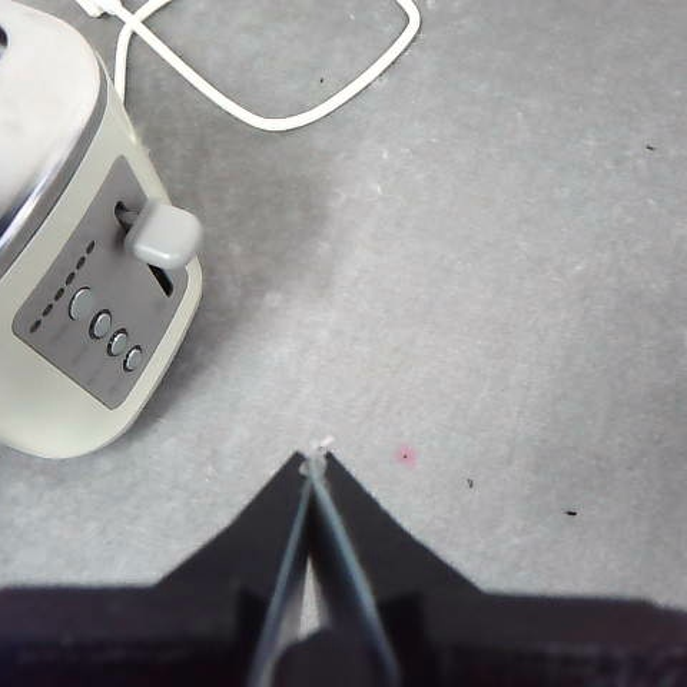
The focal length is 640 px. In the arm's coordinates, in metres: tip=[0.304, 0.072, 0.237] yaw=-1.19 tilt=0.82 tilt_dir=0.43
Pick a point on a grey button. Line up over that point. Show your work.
Grey button: pixel (135, 357)
Going straight down, the gripper lands at: (340, 577)
Offset right in the image ≈ -0.100 m
Offset up in the image ≈ 0.097 m
Image right, in the arm's axes = (cos(yaw), sin(yaw)) = (cos(-1.19), sin(-1.19)) = (0.372, -0.928)
Image up, in the arm's axes = (-sin(yaw), cos(yaw)) = (0.928, 0.372)
Move = offset right × image right + offset up × image up = -0.100 × (0.372, -0.928) + 0.097 × (0.928, 0.372) = (0.053, 0.129) m
Goal = tip + move = (0.304, 0.072) + (0.053, 0.129) = (0.357, 0.201) m
Distance to move = √(0.053² + 0.129²) = 0.139 m
Lined up before the move (within 0.02 m)? 0.139 ≥ 0.02, so no
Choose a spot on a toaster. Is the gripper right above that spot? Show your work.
Toaster: pixel (27, 271)
Going straight down, the gripper lands at: (340, 577)
Offset right in the image ≈ -0.106 m
Offset up in the image ≈ 0.085 m
Image right, in the arm's axes = (cos(yaw), sin(yaw)) = (cos(-1.19), sin(-1.19)) = (0.372, -0.928)
Image up, in the arm's axes = (-sin(yaw), cos(yaw)) = (0.928, 0.372)
Move = offset right × image right + offset up × image up = -0.106 × (0.372, -0.928) + 0.085 × (0.928, 0.372) = (0.039, 0.130) m
Goal = tip + move = (0.304, 0.072) + (0.039, 0.130) = (0.343, 0.202) m
Distance to move = √(0.039² + 0.130²) = 0.136 m
Lined up (within 0.02 m)? 0.136 ≥ 0.02, so no
